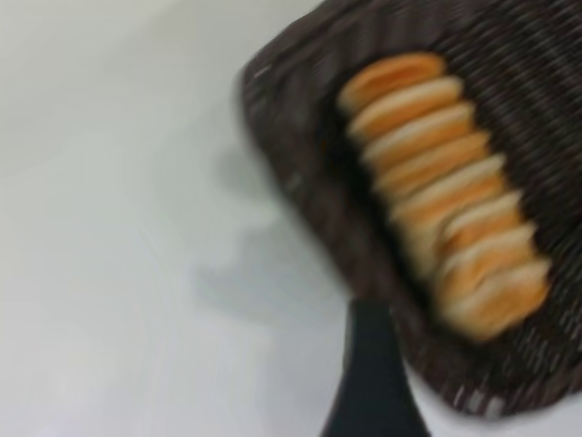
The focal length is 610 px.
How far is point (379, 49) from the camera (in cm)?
32.7
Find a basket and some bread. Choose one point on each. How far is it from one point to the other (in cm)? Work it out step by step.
Basket: pixel (500, 14), depth ≈ 35.0 cm
Bread: pixel (391, 74), depth ≈ 31.1 cm
Difference across the image ≈ 8.0 cm
Depth difference = 35.0 - 31.1 = 3.9 cm
Total distance = √(difference across the image² + depth difference²) = √(8.0² + 3.9²) = 8.9 cm
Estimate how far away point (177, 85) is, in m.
0.371
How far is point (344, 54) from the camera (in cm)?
31.8
